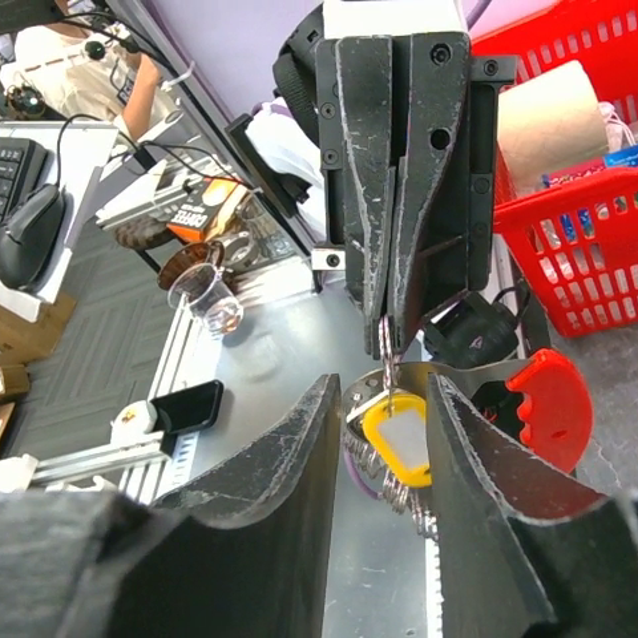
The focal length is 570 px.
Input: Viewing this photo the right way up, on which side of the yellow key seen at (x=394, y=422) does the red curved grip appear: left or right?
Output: right
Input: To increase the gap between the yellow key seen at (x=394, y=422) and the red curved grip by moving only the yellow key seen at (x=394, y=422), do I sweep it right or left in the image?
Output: left
